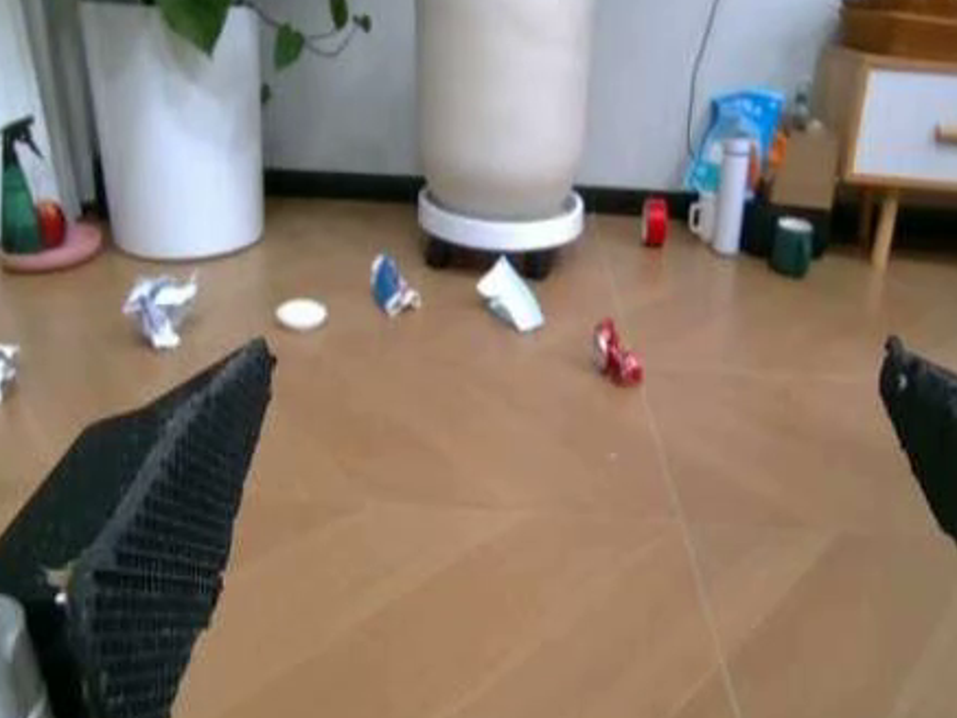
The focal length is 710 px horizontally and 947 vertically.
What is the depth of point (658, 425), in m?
1.114
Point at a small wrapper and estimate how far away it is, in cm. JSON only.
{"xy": [158, 298], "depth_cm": 124.6}
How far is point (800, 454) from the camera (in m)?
1.064
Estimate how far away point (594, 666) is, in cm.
72.4
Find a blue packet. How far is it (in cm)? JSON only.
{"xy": [752, 112], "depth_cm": 185.4}
